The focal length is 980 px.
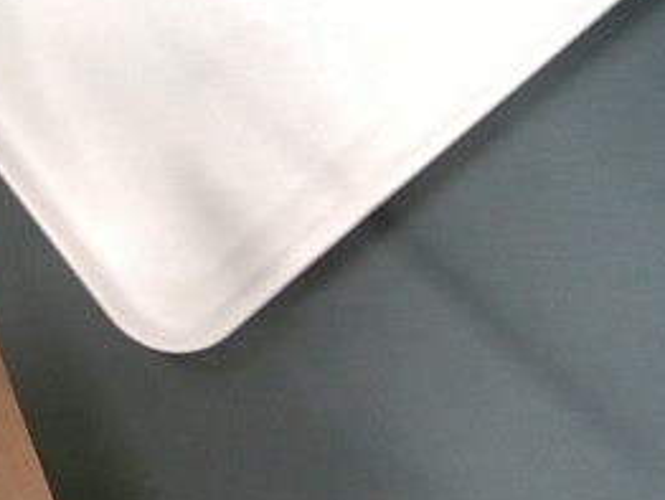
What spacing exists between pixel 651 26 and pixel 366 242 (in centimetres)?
11.3

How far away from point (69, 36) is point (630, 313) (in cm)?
22.7

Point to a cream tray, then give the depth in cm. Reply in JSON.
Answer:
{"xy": [242, 19], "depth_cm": 35.9}

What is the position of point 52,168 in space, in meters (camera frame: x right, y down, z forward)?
(-0.112, -0.033, 0.382)

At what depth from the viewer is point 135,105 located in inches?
14.61

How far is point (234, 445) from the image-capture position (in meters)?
0.383

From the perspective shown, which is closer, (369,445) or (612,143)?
(612,143)

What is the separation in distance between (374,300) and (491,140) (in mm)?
68

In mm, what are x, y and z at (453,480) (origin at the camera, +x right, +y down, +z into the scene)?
(43, 85, 362)

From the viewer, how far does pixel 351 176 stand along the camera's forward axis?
0.356 metres

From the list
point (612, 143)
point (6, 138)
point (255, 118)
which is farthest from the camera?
point (6, 138)

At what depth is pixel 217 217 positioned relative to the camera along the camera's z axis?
36.8 centimetres

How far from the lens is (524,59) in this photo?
1.114 feet

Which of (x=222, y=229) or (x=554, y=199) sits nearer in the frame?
(x=554, y=199)

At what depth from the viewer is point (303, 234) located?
0.361 metres

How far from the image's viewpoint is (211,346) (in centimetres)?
38.0

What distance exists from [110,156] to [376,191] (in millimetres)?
104

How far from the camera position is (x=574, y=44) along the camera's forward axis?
1.108 ft
